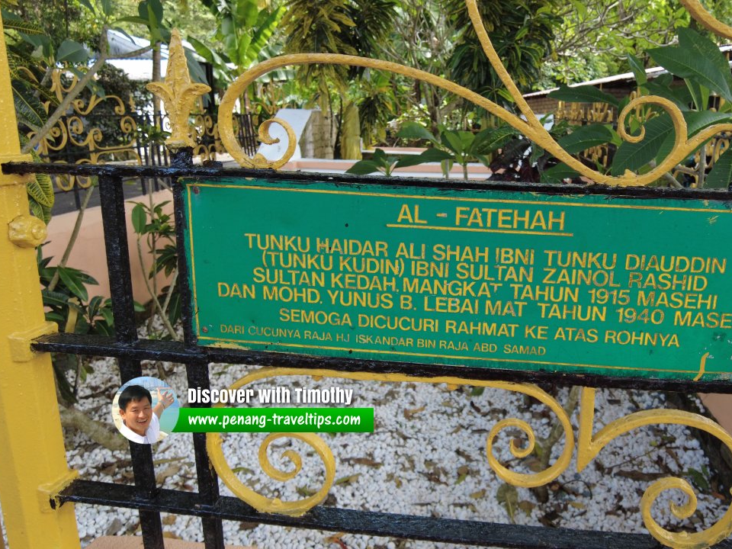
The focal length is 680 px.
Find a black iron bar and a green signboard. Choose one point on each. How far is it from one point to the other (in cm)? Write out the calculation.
Black iron bar: at (128, 339), depth: about 67.7 cm
Green signboard: at (491, 277), depth: about 62.3 cm
Difference in the image plane: about 36.6 cm
Depth difference = 67.7 - 62.3 = 5.4 cm
Distance = sqrt(difference in the image plane^2 + depth difference^2) = sqrt(36.6^2 + 5.4^2) = 37.0 cm
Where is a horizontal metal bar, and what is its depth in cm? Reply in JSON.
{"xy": [407, 368], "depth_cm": 65.1}
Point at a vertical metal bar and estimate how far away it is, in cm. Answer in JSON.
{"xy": [197, 367], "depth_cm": 67.7}
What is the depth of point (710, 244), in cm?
59.7
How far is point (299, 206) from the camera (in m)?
0.627
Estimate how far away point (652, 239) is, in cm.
60.1
